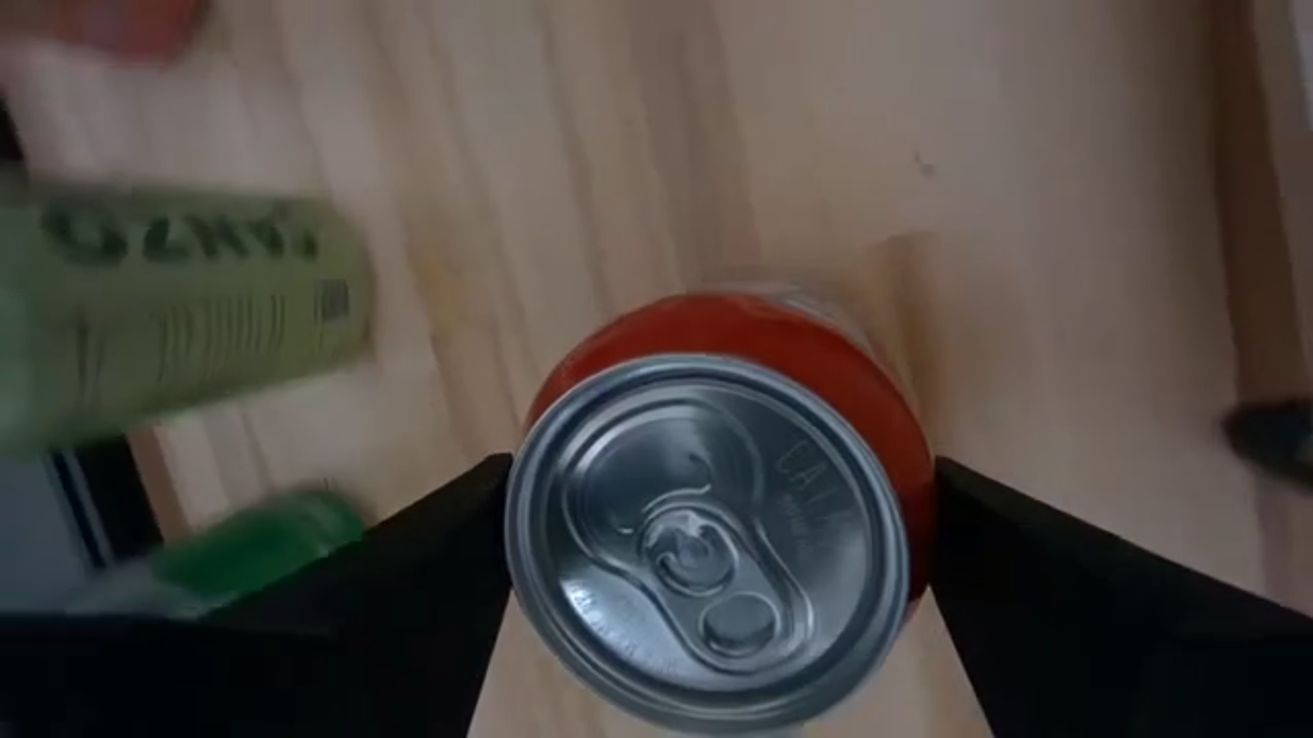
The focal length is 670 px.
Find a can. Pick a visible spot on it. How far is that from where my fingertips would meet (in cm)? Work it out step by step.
Where the fingertips would meet: at (722, 491), depth: about 11.0 cm
Can: at (723, 488), depth: about 8.6 cm
Ahead = object depth - fingertip depth = 8.6 - 11.0 = -2.4 cm
Right of the fingertips: about -0.2 cm
Down from the fingertips: about -0.4 cm
Distance = sqrt(ahead^2 + right^2 + down^2) = sqrt((-2.4)^2 + (-0.2)^2 + (-0.4)^2) = 2.4 cm
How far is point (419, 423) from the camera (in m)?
0.23
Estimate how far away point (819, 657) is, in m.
0.09
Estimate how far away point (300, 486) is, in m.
0.25
